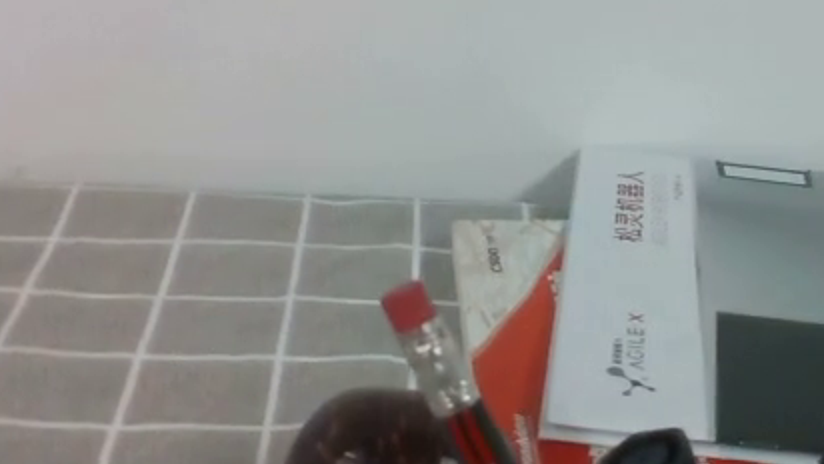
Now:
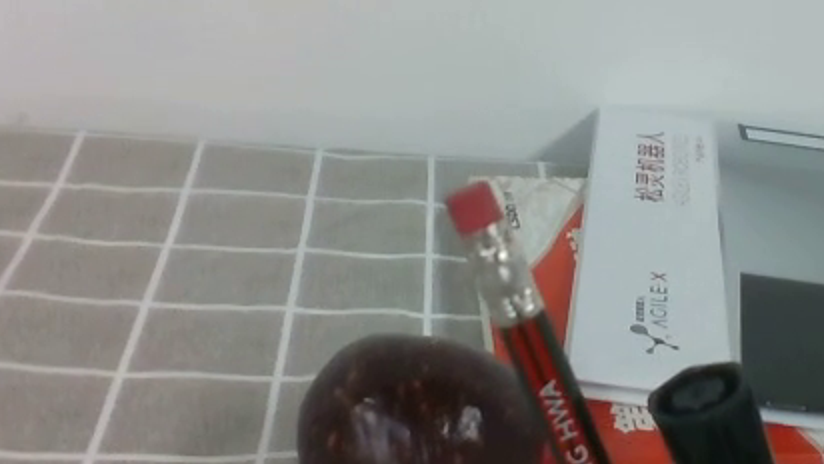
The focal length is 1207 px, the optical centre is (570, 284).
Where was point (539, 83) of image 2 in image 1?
[520, 126]
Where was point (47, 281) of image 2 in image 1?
[43, 335]
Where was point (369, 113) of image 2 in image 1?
[355, 159]
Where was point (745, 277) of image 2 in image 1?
[720, 315]
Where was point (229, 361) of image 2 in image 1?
[220, 411]
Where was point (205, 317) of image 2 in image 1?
[197, 367]
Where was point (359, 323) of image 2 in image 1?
[346, 369]
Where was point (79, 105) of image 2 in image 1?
[73, 159]
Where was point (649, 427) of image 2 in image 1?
out of view
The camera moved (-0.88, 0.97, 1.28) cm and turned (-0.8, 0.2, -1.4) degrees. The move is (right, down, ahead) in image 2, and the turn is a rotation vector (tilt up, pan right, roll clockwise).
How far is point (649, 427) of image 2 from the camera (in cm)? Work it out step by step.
In image 1: out of view, so can't triangulate
Estimated depth ≈ 36.9 cm
